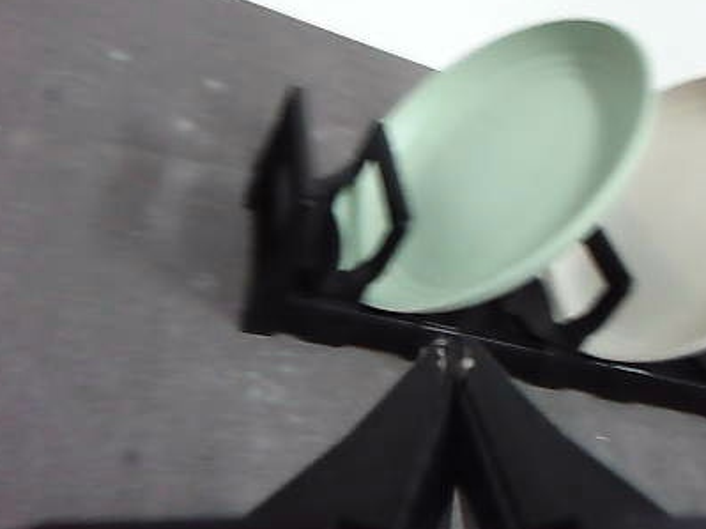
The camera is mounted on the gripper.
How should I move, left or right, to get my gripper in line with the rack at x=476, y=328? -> right
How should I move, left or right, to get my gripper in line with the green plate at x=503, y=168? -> right
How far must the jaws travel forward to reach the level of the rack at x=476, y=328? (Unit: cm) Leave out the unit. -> 28.3
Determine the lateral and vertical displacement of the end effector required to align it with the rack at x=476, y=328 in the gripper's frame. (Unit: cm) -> right by 1.2, down by 14.8
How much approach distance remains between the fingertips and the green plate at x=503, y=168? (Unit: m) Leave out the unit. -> 0.317
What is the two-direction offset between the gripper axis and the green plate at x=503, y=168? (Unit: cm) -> right by 2.6, down by 6.7
